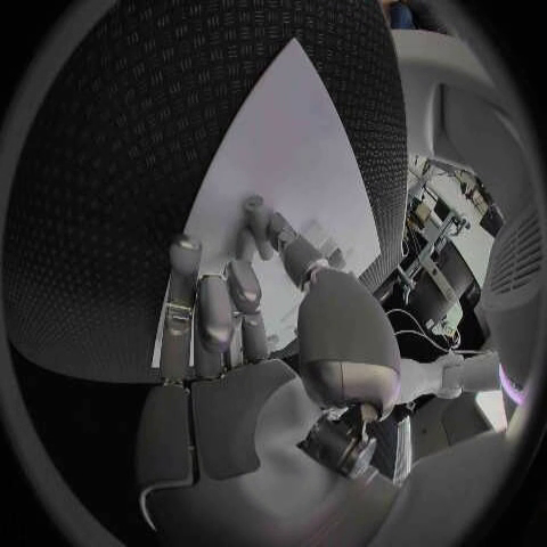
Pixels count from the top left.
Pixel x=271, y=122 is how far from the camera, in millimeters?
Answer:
79 millimeters
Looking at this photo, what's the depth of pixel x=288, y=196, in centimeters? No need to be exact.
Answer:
12 centimeters
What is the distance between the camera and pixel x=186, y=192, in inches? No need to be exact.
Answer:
4 inches
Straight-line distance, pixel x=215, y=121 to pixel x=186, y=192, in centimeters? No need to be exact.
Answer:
4 centimeters
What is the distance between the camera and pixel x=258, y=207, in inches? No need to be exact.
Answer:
4 inches
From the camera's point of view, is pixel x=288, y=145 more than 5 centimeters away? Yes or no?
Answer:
yes
